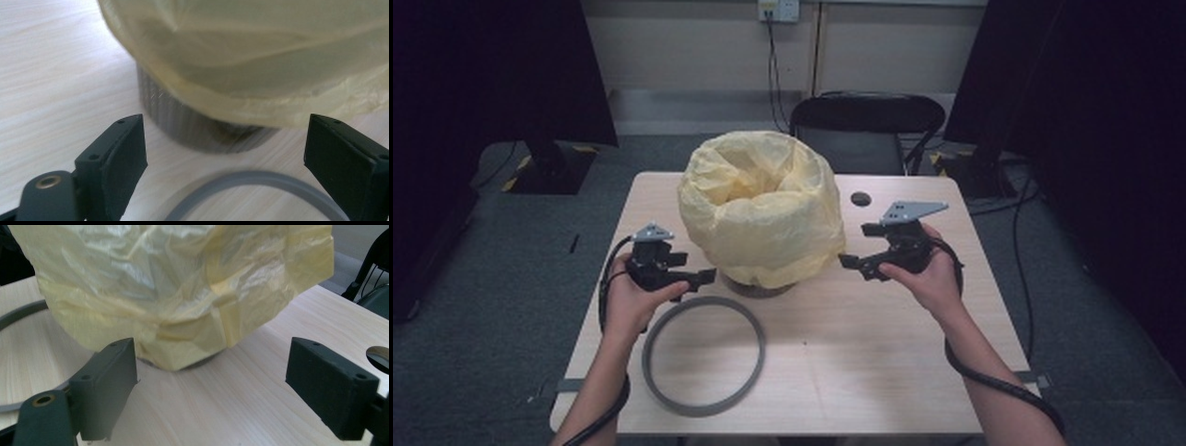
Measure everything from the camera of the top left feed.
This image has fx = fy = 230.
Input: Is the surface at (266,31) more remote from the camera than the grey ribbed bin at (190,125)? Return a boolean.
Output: false
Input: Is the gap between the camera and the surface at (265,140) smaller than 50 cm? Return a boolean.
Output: true
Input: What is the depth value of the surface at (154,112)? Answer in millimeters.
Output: roughly 210 mm
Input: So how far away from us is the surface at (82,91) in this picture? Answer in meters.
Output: roughly 0.230 m
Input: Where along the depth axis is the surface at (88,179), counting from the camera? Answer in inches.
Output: roughly 2.6 in
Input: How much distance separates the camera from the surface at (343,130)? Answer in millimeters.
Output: roughly 81 mm
